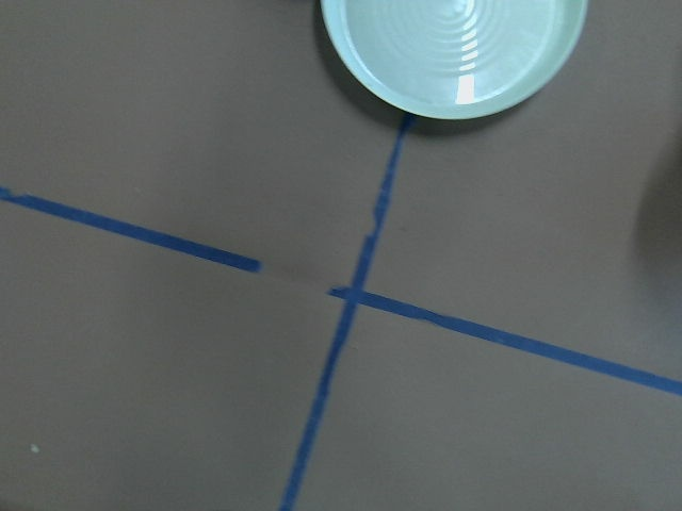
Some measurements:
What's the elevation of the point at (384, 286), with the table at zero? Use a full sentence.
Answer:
Measured up from the table, the point at (384, 286) is at 0 mm.
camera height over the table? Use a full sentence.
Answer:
The camera is 362 mm above the table.
